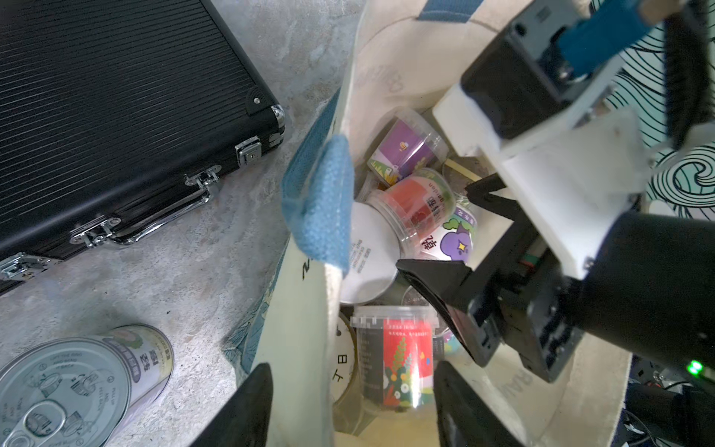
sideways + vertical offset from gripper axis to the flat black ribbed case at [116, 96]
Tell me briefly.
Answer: You'd move 20.7cm left and 8.6cm up.
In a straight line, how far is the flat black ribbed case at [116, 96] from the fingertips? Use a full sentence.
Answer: Measured at the fingertips, my distance to the flat black ribbed case at [116, 96] is 28.8cm.
